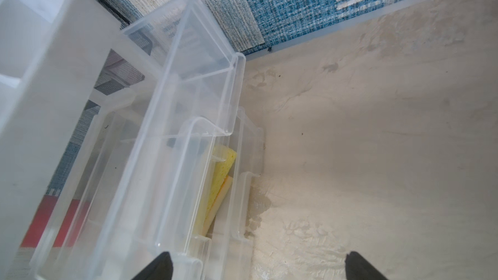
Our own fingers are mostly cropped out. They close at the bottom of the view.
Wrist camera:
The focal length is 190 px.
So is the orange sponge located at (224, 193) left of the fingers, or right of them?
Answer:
From what I can see, left.
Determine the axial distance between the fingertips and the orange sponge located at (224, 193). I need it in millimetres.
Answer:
Roughly 172mm.
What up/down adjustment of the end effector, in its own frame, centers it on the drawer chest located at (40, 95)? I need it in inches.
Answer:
Move 2.7in up.
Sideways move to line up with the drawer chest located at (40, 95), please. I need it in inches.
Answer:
Probably 5.3in to the left.
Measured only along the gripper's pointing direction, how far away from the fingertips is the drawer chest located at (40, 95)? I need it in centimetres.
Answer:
About 5.4cm, forward only.
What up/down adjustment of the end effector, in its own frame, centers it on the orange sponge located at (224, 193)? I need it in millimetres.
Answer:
Move 84mm down.
